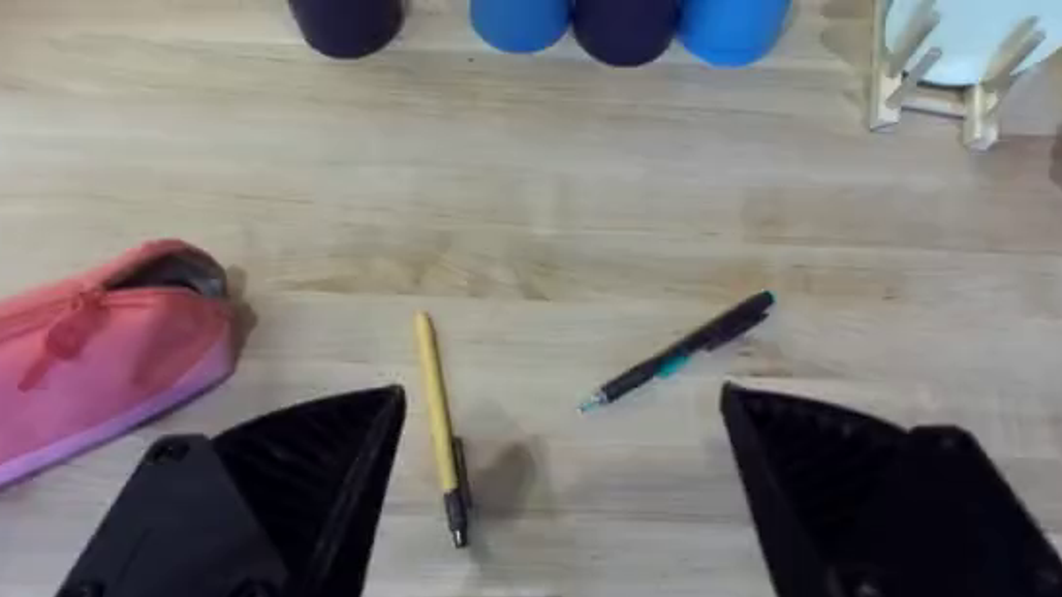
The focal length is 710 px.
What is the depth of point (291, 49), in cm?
50.0
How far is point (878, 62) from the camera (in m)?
0.496
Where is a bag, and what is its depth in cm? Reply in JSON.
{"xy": [61, 369], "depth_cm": 36.1}
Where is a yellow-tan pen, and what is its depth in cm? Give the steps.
Position in the image: (438, 415)
Endpoints: (423, 313), (465, 544)
Apparent size = √((465 − 423)² + (544 − 313)²) = 235 px
Real size ≈ 14.3 cm
Distance = focal length × real size / apparent size = 710 × 14.3 / 235 = 43.2 cm
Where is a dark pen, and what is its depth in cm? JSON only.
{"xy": [675, 353], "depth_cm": 44.5}
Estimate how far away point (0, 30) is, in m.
0.497
